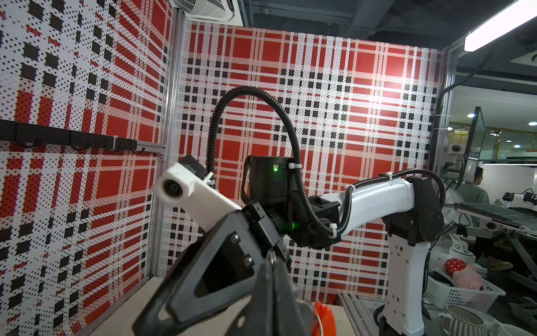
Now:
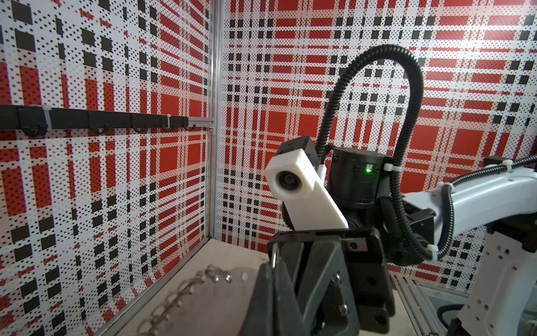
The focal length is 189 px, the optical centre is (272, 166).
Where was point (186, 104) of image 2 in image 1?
[136, 128]
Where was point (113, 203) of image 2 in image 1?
[27, 233]
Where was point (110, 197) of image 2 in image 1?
[24, 225]
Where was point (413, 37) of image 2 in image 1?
[337, 89]
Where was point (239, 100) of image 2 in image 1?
[194, 128]
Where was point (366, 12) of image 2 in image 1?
[303, 67]
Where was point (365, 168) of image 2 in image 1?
moved
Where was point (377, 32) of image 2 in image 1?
[312, 83]
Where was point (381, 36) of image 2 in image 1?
[315, 86]
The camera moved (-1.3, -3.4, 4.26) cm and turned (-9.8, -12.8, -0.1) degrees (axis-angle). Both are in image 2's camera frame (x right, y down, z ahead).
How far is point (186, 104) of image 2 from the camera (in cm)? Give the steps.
Match in image 1: (136, 128)
Lens distortion: small
Corrected for the turn = (136, 128) rotated by (9.8, 12.8, 0.1) degrees = (188, 100)
Shift in y = 100 − 104 = -4 px, too small to triangulate
Estimated depth ≈ 60.6 cm
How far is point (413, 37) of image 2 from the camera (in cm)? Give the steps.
Match in image 1: (337, 89)
Lens distortion: small, but non-square pixels can throw off triangulation
Estimated depth ≈ 55.4 cm
